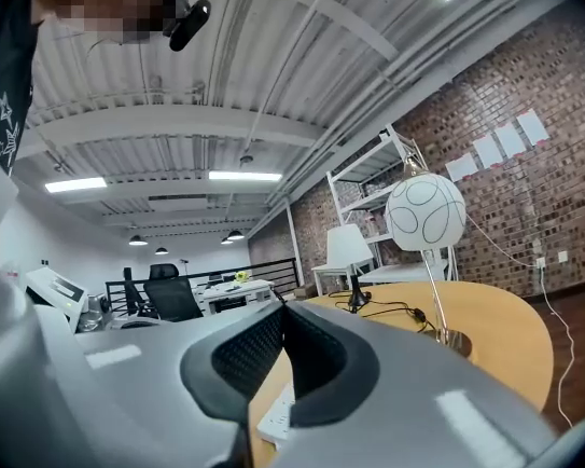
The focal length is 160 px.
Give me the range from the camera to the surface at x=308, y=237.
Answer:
The camera sees the surface at x=308, y=237 at a depth of 3.305 meters.
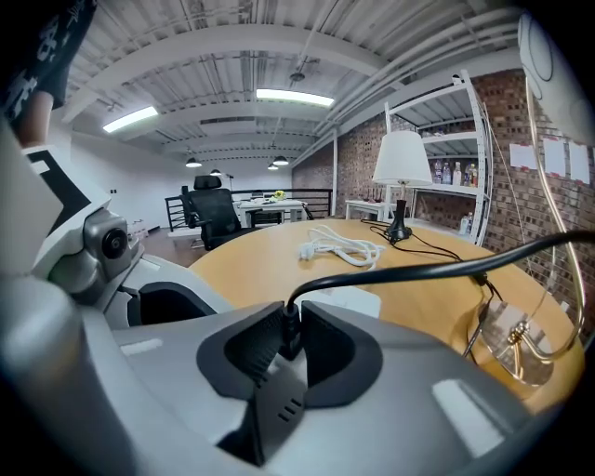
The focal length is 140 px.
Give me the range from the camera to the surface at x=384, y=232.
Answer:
The camera sees the surface at x=384, y=232 at a depth of 0.476 meters.
